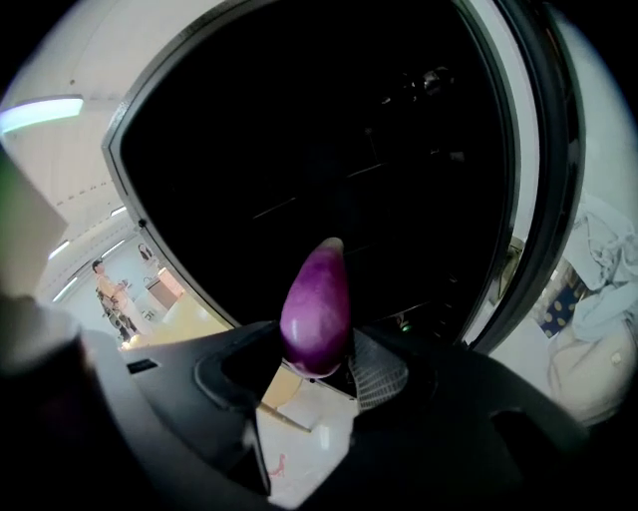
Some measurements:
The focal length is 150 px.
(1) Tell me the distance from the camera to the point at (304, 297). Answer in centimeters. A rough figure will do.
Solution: 9 cm
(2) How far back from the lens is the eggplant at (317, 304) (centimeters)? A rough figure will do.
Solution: 9 cm
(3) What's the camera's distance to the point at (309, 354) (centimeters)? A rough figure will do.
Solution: 8 cm
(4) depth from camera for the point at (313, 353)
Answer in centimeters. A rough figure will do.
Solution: 8 cm
